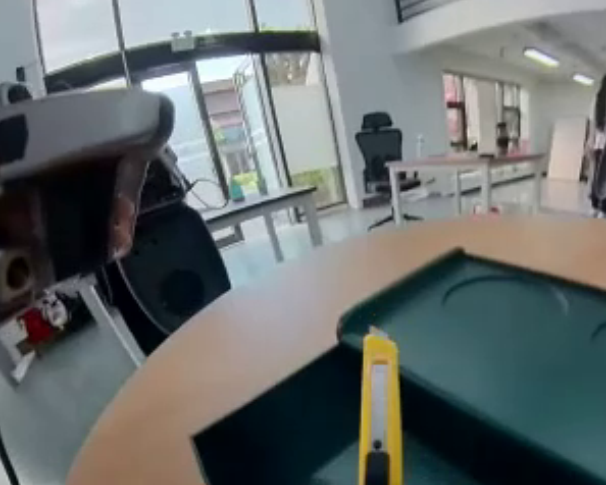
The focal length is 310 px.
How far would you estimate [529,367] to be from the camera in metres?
0.112

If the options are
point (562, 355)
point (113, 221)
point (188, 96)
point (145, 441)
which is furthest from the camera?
point (188, 96)

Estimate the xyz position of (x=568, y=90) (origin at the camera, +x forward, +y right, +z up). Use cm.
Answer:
(463.8, 478.5, 336.0)

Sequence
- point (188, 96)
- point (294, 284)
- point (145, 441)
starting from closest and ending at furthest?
1. point (145, 441)
2. point (294, 284)
3. point (188, 96)

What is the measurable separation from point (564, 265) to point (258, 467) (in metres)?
0.438

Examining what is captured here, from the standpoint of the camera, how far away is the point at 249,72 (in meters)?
4.065

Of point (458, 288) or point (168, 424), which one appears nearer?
point (458, 288)

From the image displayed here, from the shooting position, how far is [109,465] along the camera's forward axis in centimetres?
21.3

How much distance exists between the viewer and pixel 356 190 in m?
4.585

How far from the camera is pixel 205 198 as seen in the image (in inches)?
161.38

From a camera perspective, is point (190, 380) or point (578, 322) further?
point (190, 380)

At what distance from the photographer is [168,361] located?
0.359m

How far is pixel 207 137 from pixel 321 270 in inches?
152.00

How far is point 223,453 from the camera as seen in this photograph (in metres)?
0.150

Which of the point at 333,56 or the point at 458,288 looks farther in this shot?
the point at 333,56

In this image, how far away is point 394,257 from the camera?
19.16 inches

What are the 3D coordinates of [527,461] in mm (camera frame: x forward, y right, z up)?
(79, 87, -84)

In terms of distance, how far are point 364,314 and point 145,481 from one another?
21.3 centimetres

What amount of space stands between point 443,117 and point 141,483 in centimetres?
585.3

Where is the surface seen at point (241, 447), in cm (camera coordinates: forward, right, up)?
(15.3, -4.1, -11.4)

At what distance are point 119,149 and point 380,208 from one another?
434.8 cm

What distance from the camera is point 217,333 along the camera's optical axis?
0.396 m

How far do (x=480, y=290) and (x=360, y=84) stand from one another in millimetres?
4766
